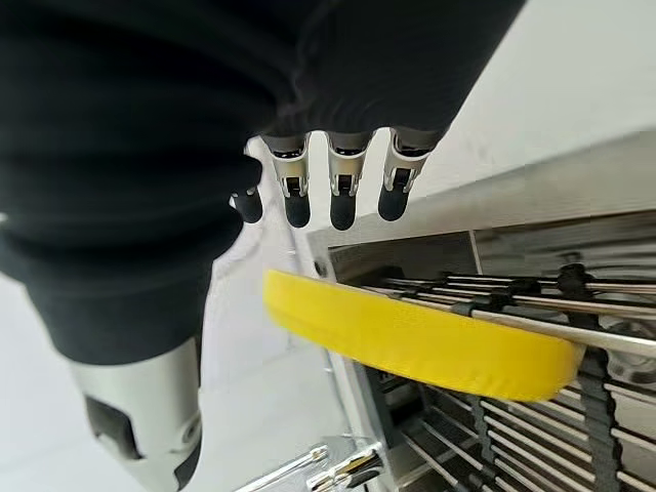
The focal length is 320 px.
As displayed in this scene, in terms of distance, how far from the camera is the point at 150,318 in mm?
59

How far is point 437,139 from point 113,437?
0.126 m

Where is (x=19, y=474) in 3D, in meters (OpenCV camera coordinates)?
(-0.398, 0.283, 0.428)

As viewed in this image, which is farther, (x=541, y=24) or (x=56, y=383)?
(x=56, y=383)

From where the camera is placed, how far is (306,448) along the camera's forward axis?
55.7 centimetres

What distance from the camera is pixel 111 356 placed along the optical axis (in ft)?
0.200

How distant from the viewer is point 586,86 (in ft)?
0.421

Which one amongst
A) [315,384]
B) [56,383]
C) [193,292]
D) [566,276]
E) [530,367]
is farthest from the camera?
[315,384]

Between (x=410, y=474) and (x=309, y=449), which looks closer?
(x=410, y=474)

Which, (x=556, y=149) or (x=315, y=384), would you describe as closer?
(x=556, y=149)

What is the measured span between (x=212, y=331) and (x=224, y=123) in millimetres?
485

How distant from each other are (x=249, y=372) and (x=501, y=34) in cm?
52.6

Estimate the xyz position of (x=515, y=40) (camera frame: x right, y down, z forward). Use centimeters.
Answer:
(9.7, -10.8, 15.0)

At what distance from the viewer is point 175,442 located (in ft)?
0.256

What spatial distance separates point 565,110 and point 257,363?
1.605 ft

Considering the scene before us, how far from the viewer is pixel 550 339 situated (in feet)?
0.443

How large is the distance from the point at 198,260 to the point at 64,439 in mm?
557

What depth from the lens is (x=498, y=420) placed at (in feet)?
1.037

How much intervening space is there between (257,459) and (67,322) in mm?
574

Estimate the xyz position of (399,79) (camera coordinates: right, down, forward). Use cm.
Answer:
(1.9, -4.1, 7.1)

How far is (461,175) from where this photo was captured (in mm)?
210

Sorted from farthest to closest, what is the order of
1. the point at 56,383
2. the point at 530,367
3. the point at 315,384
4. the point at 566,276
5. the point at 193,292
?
the point at 315,384 → the point at 56,383 → the point at 566,276 → the point at 530,367 → the point at 193,292

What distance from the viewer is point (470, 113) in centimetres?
18.8
